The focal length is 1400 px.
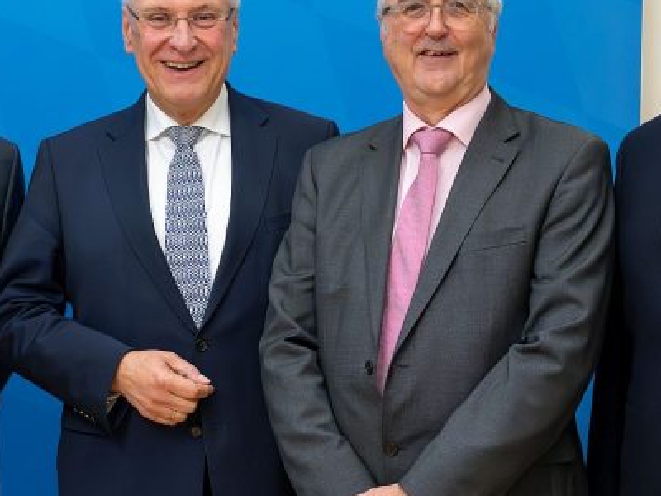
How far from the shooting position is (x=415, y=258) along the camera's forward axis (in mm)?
2396

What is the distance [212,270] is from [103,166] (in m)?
0.30

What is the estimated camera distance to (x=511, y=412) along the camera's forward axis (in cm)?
223

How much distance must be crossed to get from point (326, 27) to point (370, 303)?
48.1 inches

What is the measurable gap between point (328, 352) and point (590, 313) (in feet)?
1.44

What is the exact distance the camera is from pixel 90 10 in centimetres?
344

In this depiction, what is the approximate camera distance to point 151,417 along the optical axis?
242 centimetres

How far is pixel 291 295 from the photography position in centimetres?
244

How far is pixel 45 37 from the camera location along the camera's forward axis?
344cm

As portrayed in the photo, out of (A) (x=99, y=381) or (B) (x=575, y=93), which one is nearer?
(A) (x=99, y=381)

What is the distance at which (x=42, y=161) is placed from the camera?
8.85 ft

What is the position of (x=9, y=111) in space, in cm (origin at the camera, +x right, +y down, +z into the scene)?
(-80, -34, 345)

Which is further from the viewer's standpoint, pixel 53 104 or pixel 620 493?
pixel 53 104

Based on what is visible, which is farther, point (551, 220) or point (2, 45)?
point (2, 45)

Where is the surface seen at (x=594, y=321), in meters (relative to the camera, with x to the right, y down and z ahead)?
(0.42, 0.12, 2.30)

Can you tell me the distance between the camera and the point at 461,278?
234 cm

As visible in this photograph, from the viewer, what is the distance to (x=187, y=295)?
2543 mm

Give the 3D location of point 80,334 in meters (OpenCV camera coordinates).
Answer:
(-0.45, 0.15, 2.47)

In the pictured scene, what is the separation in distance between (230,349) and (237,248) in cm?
18

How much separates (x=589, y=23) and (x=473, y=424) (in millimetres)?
1432

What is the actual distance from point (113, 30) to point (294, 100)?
482 millimetres
